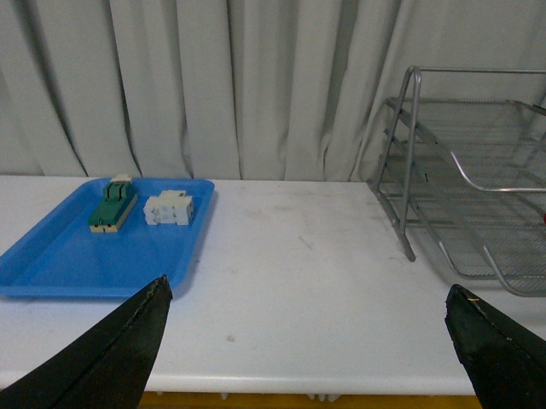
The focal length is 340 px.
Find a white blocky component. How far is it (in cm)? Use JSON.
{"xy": [168, 209], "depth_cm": 58.0}
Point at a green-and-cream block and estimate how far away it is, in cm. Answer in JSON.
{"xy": [113, 205], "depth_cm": 58.8}
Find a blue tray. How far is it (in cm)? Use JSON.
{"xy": [51, 265], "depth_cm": 50.2}
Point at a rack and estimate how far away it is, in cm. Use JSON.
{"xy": [478, 188], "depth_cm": 39.8}
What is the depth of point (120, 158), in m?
0.72
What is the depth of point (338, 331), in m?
0.41
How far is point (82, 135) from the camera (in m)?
0.69
